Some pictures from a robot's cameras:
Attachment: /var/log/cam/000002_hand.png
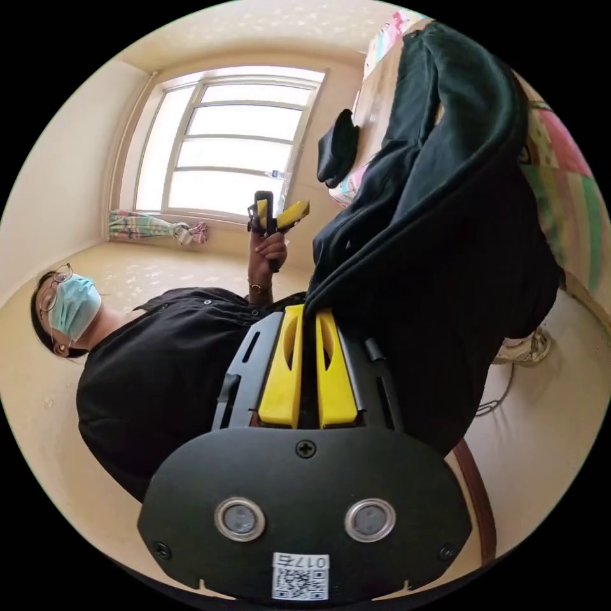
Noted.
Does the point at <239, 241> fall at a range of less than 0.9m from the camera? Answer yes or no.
No.
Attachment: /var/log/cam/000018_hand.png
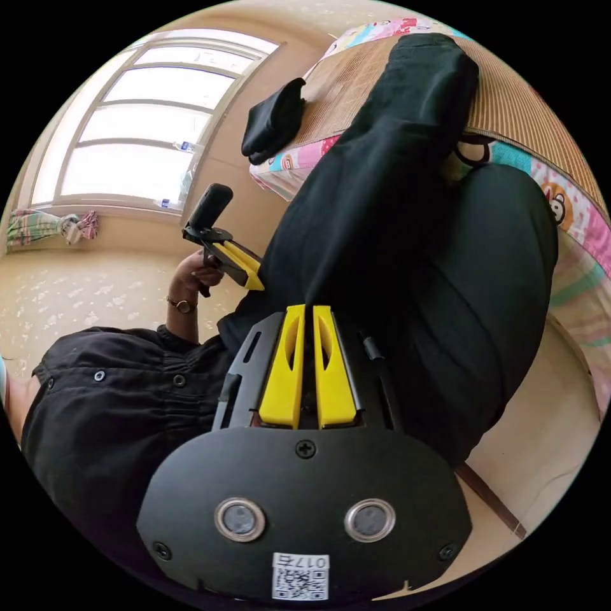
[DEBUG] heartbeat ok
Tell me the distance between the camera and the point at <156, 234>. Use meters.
0.95m.
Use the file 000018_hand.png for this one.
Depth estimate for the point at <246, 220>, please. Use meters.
1.26m.
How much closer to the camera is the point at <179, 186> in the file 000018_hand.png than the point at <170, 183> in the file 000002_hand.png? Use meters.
0.36m.
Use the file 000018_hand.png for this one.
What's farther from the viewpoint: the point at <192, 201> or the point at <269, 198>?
The point at <269, 198>.
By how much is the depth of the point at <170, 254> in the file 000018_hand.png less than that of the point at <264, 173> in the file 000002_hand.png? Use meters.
0.25m.
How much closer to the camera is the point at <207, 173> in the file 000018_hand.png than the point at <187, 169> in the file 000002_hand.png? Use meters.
0.34m.
